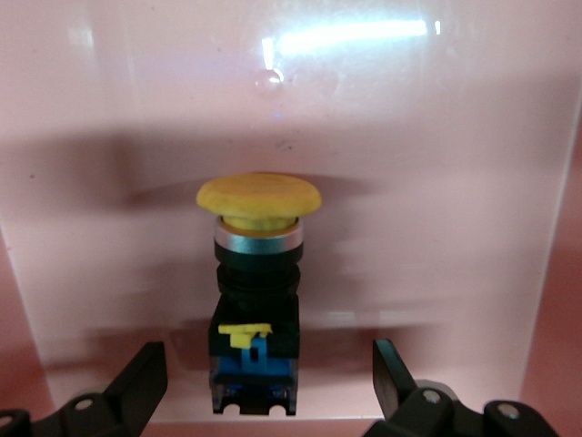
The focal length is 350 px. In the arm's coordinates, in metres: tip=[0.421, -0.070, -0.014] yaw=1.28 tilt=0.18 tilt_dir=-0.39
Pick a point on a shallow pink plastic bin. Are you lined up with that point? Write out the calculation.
Shallow pink plastic bin: pixel (429, 114)
Going straight down, the gripper lands at: (269, 348)
Error right in the image ~ 0.060 m
Error up in the image ~ 0.104 m
Image right, in the arm's axes = (cos(yaw), sin(yaw)) = (cos(1.28), sin(1.28)) = (0.287, 0.958)
Image up, in the arm's axes = (-sin(yaw), cos(yaw)) = (-0.958, 0.287)
Move = error right * image right + error up * image up = 0.060 * (0.287, 0.958) + 0.104 * (-0.958, 0.287) = (-0.082, 0.087) m
New position = tip + move = (0.421, -0.070) + (-0.082, 0.087) = (0.339, 0.017) m
Distance to move = sqrt((-0.082)**2 + 0.087**2) = 0.120 m
Lined up (within 0.02 m)? 0.120 >= 0.02, so no
